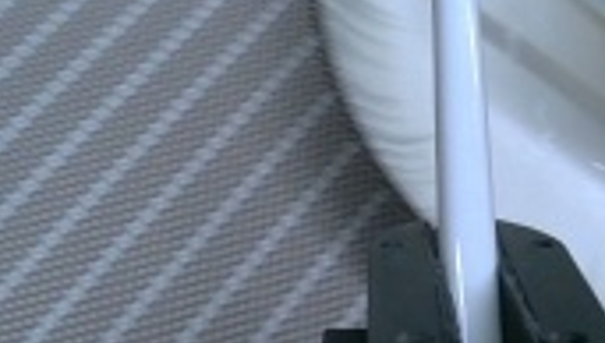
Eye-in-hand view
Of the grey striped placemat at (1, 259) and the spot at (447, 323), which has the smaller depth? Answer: the spot at (447, 323)
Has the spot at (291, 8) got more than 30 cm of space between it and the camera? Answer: no
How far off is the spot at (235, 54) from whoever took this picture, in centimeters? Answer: approx. 19.6 cm
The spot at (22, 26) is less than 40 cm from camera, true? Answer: yes
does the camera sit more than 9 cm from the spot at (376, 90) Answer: yes
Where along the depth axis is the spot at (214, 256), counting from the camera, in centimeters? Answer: approx. 17.8 cm
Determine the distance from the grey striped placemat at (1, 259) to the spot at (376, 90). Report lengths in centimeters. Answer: approx. 9.2 cm
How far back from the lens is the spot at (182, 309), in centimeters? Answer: approx. 17.4 cm
